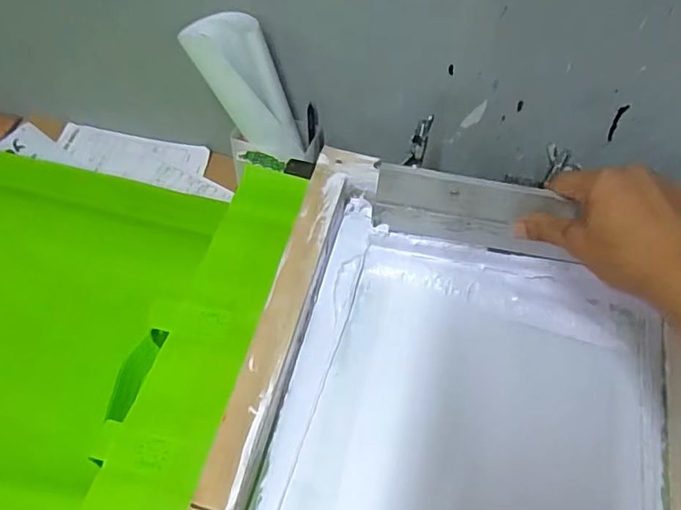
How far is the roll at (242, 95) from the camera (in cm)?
60.0
